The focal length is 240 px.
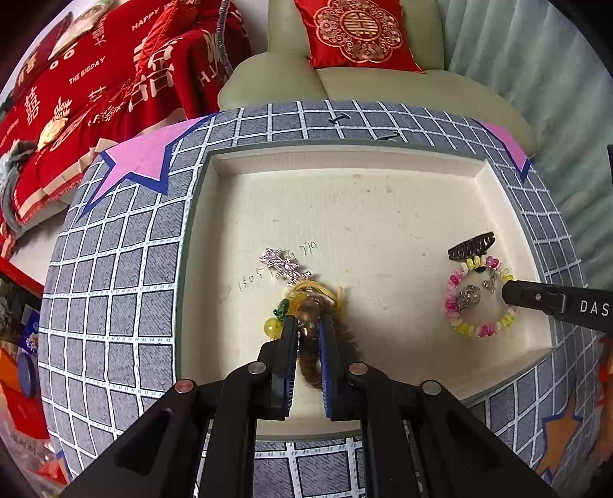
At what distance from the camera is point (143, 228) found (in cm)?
18.5

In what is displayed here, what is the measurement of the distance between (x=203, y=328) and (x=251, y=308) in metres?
0.037

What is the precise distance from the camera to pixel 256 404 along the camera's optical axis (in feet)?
0.203

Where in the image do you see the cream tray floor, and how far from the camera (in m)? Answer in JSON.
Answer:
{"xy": [364, 214], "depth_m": 0.187}

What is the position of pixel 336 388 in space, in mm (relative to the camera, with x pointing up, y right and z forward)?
(-40, 9, 67)

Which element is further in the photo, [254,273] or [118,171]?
[118,171]

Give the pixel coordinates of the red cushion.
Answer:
[358,33]

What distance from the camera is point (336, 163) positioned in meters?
0.202

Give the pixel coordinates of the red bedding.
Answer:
(95, 88)

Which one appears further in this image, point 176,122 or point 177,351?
point 176,122

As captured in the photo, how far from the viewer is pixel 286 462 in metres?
0.114

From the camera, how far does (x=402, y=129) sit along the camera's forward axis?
9.69 inches

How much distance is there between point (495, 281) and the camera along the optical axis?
0.164 meters

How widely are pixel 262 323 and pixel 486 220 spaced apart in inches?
9.23

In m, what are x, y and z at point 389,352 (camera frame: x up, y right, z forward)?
(-0.060, 0.053, 0.144)

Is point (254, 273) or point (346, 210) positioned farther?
point (346, 210)

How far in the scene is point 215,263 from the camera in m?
0.167

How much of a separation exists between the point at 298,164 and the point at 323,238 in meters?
0.077

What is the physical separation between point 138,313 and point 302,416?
14.7 cm

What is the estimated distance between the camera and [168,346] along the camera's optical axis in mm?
146
